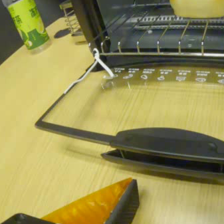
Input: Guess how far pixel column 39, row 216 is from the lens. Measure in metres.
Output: Around 0.177 metres.
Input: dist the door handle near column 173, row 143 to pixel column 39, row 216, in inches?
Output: That's roughly 6.0 inches.
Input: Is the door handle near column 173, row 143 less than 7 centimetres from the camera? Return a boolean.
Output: false
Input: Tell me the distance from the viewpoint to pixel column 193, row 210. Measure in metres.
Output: It's about 0.135 metres away.
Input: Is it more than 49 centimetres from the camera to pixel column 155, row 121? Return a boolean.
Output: false
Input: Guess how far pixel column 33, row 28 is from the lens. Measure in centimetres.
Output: Pixel column 33, row 28 sits about 42.2 centimetres away.
